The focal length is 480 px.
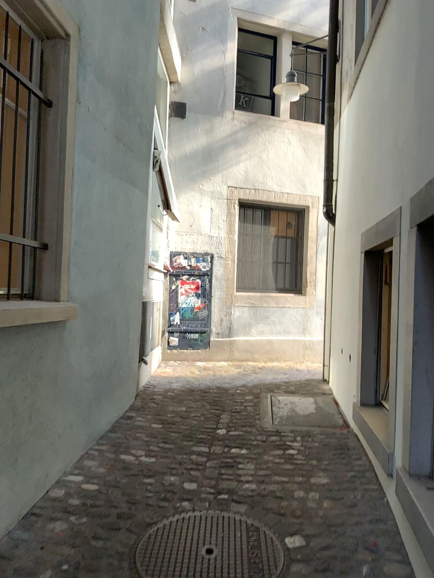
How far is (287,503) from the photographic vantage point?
2676 millimetres

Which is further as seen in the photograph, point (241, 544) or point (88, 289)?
point (88, 289)

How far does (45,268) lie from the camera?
106 inches

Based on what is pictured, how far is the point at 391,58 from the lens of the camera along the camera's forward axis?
290cm

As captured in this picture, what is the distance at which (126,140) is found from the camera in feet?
12.6

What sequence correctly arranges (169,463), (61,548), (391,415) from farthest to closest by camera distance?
(169,463)
(391,415)
(61,548)

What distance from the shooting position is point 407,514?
6.55 feet

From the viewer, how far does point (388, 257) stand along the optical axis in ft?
10.6

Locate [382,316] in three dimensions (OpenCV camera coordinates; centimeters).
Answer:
(113, 20, 333)

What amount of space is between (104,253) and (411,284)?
2.10 m

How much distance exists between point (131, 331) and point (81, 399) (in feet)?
3.91

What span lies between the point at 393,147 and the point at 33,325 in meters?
2.19

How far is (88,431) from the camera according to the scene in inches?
130

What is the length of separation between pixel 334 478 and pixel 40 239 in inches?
88.1

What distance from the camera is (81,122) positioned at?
296cm

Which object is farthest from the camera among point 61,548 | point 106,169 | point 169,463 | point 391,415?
point 106,169

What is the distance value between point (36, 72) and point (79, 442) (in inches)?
89.1

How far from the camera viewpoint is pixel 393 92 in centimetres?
277

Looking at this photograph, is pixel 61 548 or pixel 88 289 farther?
pixel 88 289

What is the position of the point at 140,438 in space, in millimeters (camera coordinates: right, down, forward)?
(-574, 1113, 3566)

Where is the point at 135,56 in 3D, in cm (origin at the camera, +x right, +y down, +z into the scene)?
(-72, -203, 423)

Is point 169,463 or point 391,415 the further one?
point 169,463

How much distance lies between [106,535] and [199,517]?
0.48 metres
